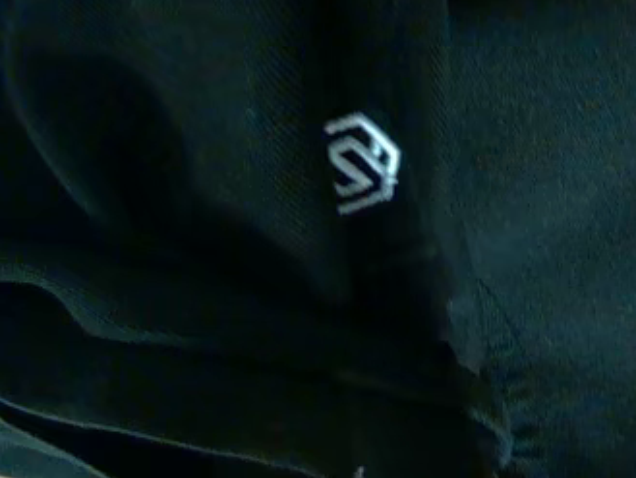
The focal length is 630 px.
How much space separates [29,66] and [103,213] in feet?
0.12

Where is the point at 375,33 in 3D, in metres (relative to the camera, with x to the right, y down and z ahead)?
(0.011, -0.038, 0.118)

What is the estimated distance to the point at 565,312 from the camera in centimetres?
14.2

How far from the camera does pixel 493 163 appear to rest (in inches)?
5.19

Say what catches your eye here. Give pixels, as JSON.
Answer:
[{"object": "small white logo", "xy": [362, 159]}, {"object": "black fabric", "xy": [198, 117]}]

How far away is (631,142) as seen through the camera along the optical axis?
0.402ft

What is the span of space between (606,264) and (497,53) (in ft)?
0.17

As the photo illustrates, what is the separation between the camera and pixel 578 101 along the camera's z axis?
0.12 m

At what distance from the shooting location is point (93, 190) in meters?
0.16

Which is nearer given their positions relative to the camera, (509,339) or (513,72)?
(513,72)

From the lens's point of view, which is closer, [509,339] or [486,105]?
[486,105]

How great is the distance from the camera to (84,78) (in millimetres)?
154

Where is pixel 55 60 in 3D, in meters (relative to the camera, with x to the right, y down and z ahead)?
(-0.058, -0.040, 0.155)

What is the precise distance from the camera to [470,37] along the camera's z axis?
0.13 meters

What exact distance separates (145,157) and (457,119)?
7.3 centimetres

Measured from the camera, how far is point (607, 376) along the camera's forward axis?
0.14 meters

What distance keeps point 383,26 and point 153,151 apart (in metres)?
0.06
